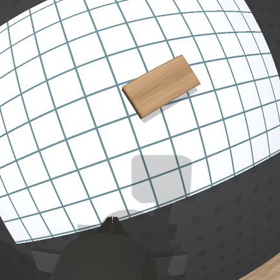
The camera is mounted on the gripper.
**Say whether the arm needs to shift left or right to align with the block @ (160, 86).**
right

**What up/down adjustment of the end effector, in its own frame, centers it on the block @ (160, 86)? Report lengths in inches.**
5.2 up

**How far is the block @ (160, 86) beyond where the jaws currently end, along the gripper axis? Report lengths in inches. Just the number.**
0.4

